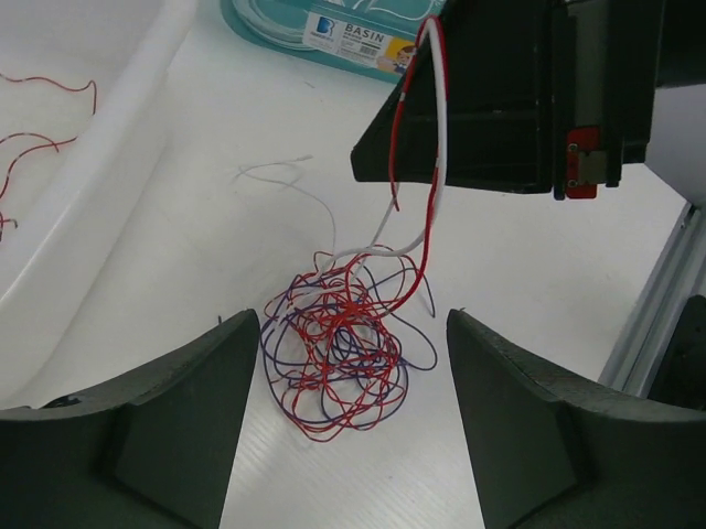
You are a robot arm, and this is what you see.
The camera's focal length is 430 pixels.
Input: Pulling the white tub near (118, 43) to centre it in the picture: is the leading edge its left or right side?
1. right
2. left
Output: 1
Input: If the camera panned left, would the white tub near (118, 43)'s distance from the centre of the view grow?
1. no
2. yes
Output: 1
